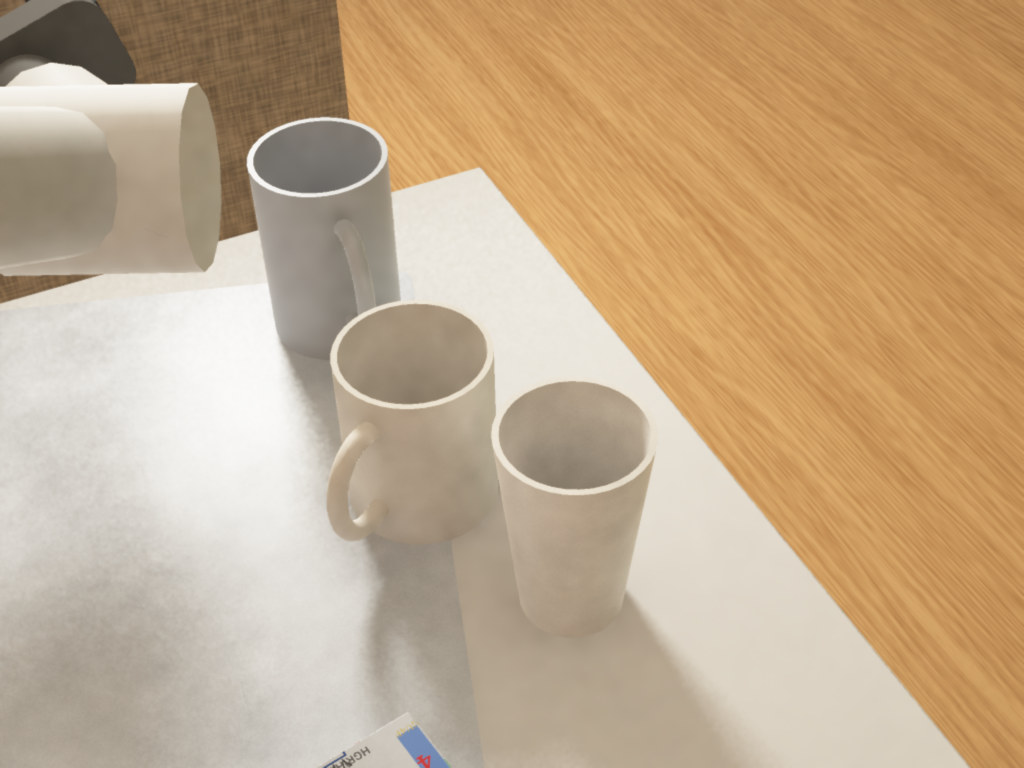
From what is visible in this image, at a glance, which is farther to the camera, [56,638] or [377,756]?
[56,638]

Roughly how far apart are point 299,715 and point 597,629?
143mm

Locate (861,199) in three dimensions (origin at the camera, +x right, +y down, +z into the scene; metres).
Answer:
(0.482, -0.255, 1.932)

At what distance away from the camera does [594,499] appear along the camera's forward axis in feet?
1.90

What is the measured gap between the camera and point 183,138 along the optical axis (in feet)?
1.85

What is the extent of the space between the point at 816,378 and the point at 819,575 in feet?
0.99

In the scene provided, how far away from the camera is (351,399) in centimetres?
64.9

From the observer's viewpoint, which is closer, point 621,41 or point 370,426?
point 370,426

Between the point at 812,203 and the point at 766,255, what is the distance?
0.14 metres

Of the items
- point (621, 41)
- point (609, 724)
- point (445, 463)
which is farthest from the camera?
point (621, 41)

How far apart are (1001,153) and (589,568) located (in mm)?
1596

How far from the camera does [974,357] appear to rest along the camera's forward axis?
66.67 inches

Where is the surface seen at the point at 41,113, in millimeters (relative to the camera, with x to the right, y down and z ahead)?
(-181, -104, 537)

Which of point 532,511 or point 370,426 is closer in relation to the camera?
point 532,511

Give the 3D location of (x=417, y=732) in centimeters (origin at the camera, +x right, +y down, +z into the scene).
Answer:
(-3.9, 14.5, 58.1)

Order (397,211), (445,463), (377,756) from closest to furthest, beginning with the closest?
(377,756) < (445,463) < (397,211)

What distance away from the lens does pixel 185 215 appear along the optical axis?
564 mm

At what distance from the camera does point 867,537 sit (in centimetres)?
149.0

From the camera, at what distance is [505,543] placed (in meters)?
0.70

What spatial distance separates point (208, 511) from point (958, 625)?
3.045 feet

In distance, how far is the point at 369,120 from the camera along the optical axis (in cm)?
209.7

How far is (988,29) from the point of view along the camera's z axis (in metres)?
2.27

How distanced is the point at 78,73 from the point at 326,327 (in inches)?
8.41
